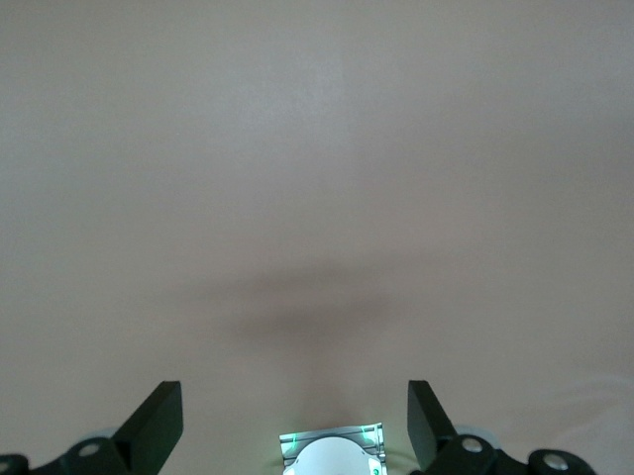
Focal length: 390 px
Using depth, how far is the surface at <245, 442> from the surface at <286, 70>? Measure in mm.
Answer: 659 millimetres
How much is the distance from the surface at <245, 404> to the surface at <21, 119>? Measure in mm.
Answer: 593 millimetres
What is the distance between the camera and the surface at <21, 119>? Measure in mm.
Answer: 581 millimetres
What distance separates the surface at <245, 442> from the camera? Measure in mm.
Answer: 717 millimetres
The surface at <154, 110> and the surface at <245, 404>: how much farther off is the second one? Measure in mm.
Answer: 115 millimetres
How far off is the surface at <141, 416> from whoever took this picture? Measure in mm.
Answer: 122 millimetres
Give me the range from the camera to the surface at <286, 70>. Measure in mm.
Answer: 582 millimetres
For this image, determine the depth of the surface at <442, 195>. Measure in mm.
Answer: 634 millimetres
